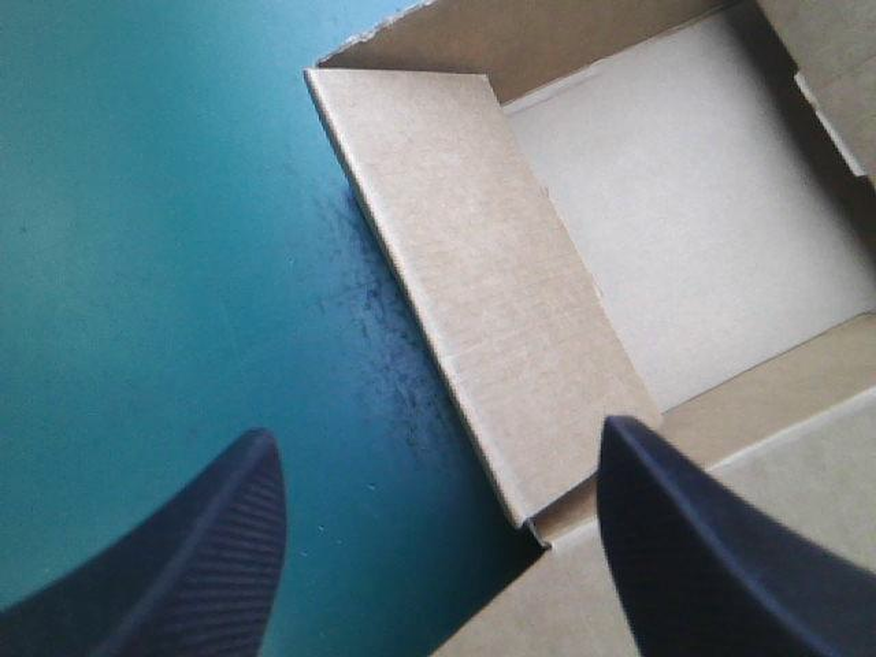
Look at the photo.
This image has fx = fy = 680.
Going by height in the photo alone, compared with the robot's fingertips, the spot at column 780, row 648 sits lower.
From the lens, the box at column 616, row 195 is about 33.6 cm away.
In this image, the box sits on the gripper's right.
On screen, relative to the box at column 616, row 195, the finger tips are lower.
